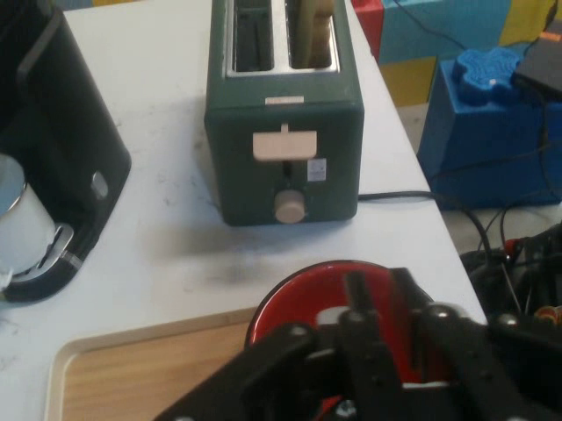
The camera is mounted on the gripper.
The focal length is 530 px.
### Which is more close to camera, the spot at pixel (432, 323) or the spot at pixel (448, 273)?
The spot at pixel (432, 323) is nearer.

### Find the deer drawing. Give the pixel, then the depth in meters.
I don't see any deer drawing in this image.

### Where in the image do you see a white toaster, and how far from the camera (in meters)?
I'd need a view that shows the white toaster, and this one doesn't.

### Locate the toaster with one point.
(283, 123)

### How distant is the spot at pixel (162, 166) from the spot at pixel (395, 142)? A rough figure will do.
Approximately 0.26 m.

